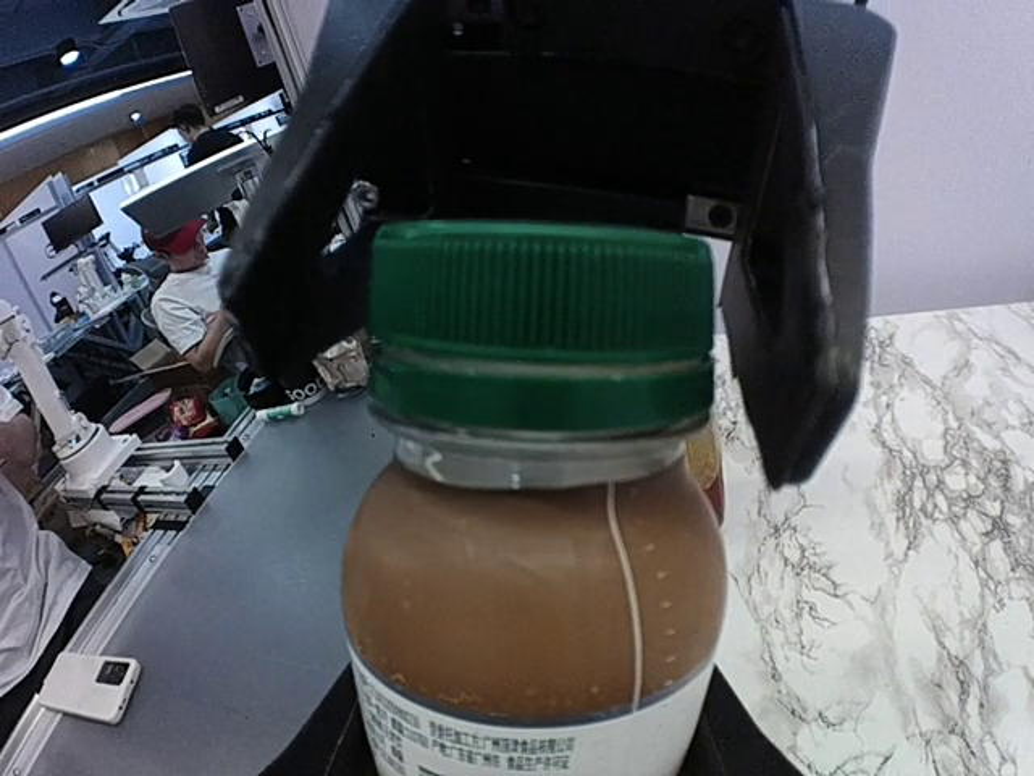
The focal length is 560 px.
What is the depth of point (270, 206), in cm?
5.9
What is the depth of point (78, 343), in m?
2.58
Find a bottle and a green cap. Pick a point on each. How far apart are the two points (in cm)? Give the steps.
Bottle: pixel (533, 594), depth ~ 5.1 cm
Green cap: pixel (511, 327), depth ~ 5.2 cm
Offset across the image ~ 2.6 cm
Depth offset = 5.2 - 5.1 = 0.1 cm
Distance = sqrt(offset across the image**2 + depth offset**2) = sqrt(2.6**2 + 0.1**2) = 2.6 cm
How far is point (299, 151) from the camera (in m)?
0.06
